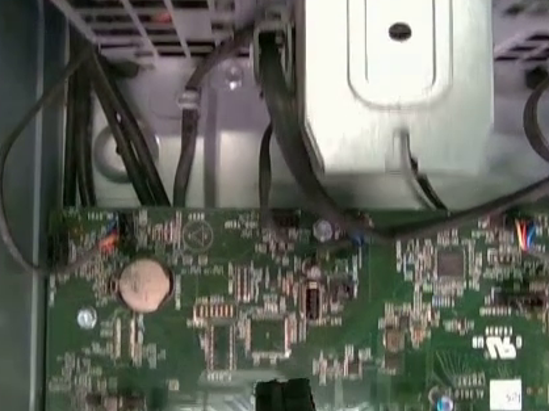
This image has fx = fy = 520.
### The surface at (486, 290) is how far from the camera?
21.6 cm.

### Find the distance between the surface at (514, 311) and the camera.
21.7 cm.

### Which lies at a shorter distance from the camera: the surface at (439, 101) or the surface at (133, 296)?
The surface at (439, 101).

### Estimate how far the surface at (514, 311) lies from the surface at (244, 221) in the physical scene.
11.5 cm.

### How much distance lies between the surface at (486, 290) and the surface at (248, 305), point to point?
9.7 cm.

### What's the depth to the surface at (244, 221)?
21.1 cm.

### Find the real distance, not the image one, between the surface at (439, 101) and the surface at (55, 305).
16.3 cm.

